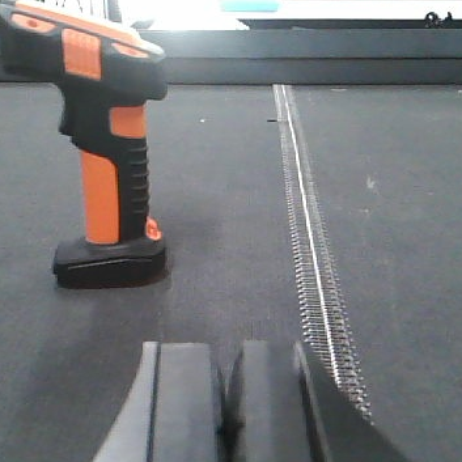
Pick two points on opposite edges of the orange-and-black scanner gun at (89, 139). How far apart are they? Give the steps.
Actual span ≈ 16.6 cm
Edges: (78, 16), (102, 286)
Span in pixels = √((102 - 78)² + (286 - 16)²) = 271 px
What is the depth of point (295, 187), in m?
0.596
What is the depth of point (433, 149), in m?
0.690
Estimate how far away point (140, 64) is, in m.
0.353
